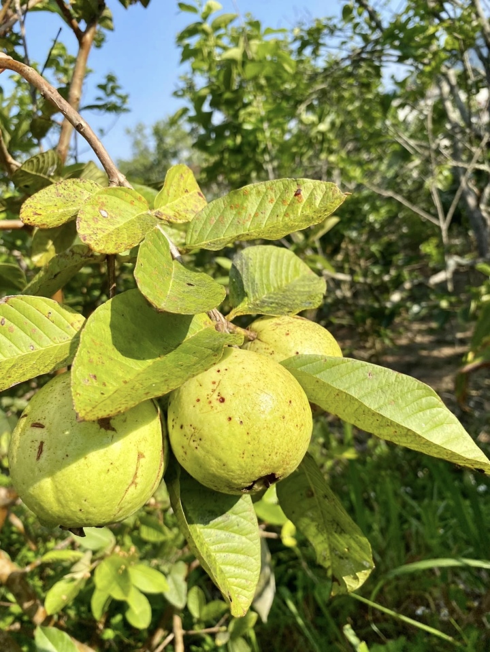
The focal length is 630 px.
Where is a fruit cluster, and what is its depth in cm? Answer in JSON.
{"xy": [202, 434], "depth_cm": 28.6}
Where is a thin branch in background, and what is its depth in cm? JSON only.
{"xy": [75, 88], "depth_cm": 48.5}
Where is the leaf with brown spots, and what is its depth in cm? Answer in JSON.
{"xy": [263, 211], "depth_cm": 31.6}
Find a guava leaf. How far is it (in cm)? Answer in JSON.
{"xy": [139, 355], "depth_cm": 27.7}
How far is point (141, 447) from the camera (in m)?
0.293
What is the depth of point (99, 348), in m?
0.264
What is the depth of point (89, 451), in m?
0.283
